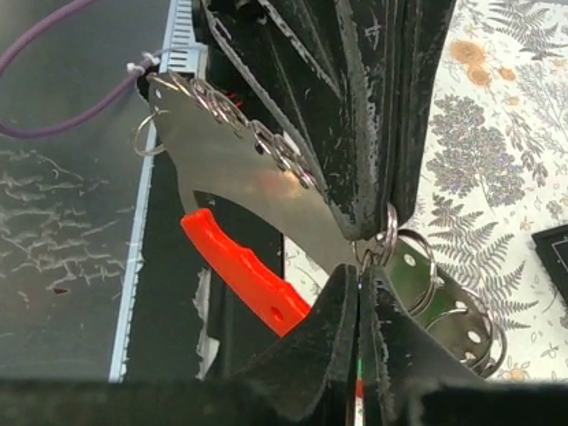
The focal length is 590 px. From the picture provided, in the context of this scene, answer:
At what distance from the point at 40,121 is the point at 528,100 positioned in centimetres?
52.3

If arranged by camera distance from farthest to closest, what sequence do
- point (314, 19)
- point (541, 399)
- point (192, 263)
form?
point (192, 263), point (314, 19), point (541, 399)

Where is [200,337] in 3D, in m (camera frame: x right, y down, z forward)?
(-0.065, 0.099, 0.487)

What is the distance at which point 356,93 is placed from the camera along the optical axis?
0.137 meters

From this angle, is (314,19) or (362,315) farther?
(314,19)

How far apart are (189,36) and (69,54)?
0.125 m

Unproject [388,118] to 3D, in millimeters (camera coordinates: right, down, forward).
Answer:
(25, -23, 141)

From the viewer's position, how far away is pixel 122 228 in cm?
53.5

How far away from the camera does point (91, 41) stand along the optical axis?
659mm

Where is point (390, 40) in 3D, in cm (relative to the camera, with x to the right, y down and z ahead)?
(2.5, -4.0, 13.4)

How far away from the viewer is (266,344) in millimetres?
486

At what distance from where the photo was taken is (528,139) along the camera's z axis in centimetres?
63.0

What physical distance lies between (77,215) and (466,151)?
15.15 inches

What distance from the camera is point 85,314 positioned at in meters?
0.492

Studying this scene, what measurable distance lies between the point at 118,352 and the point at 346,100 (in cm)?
38.6

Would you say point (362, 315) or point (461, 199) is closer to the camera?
point (362, 315)

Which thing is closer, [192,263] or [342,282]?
[342,282]

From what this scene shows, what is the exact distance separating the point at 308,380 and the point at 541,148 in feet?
2.035

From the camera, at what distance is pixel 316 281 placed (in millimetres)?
521

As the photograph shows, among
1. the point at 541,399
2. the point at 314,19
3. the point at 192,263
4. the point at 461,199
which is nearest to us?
the point at 541,399

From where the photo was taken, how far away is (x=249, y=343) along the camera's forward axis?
48.6 cm

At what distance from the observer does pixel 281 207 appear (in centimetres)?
18.8

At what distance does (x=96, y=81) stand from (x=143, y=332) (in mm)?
279
